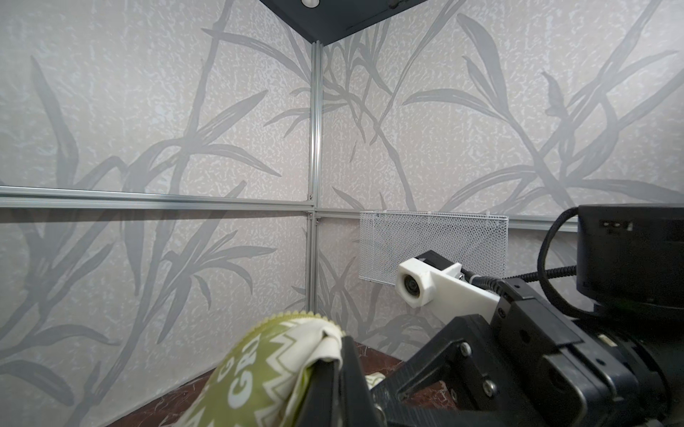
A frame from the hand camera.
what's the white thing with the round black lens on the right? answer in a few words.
a small camera in a white mount
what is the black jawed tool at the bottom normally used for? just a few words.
gripping and picking things up
Calculate the distance from the spot @ (x=266, y=365) to the spot at pixel (x=335, y=283). Report lengths in mm. Just the number.
800
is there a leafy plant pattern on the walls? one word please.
yes
